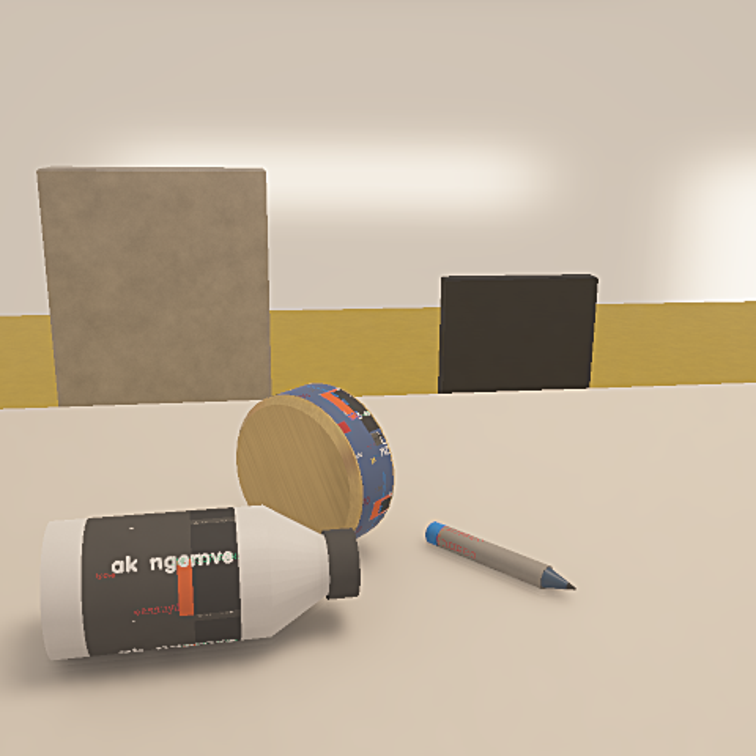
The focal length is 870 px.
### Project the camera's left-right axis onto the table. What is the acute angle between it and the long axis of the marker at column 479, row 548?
About 43°

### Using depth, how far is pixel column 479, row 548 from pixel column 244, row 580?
About 138 mm

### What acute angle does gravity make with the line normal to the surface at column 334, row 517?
About 90°

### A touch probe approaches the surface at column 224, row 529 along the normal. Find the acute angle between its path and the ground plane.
About 68°

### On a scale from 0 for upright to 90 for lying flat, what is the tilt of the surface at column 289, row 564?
About 27°

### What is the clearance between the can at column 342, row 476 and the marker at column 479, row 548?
About 27 mm

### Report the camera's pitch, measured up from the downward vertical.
About 74°

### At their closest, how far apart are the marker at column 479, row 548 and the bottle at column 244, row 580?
About 71 mm

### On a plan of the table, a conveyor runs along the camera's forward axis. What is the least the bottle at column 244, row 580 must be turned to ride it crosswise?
About 12°

